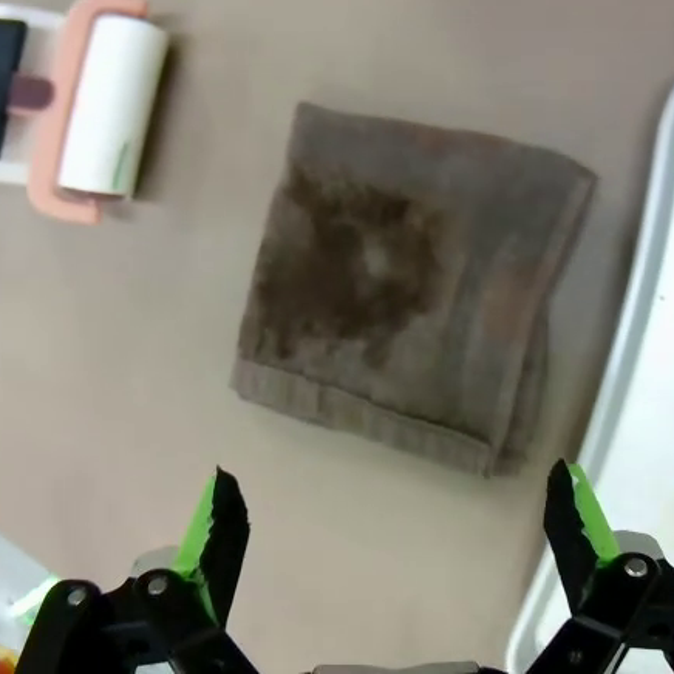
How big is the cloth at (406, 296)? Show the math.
Physical span ≈ 15.6 cm
Opposite edges: (373, 438), (447, 130)
Span in pixels = √((447 − 373)² + (438 − 130)²) = 317 px
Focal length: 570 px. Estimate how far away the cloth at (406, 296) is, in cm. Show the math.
Depth = focal length × physical span / span in pixels = 570 × 15.6 / 317 = 28.1 cm
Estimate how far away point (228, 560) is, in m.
0.12
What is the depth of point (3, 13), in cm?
25.0
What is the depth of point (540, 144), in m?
0.26
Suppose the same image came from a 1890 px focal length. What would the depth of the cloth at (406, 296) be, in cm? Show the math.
Depth = focal length × physical span / span in pixels = 1890 × 15.6 / 317 = 93.0 cm
